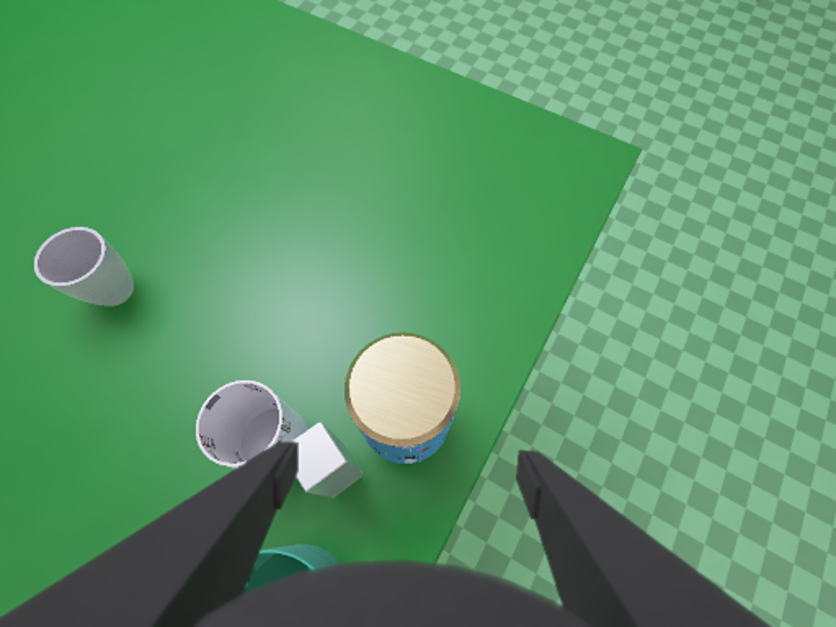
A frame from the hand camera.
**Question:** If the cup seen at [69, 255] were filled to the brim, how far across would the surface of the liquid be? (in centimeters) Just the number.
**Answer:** 5.0

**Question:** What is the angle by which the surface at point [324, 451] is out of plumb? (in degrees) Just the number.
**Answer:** 90

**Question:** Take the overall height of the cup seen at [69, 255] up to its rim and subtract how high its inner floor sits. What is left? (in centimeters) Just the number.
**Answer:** 5.5

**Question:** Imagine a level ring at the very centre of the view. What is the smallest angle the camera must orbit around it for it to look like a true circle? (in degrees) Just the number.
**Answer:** 24

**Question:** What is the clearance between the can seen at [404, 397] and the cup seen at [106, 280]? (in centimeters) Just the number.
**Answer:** 23.7

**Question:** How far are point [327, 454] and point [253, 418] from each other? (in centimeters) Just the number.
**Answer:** 13.2

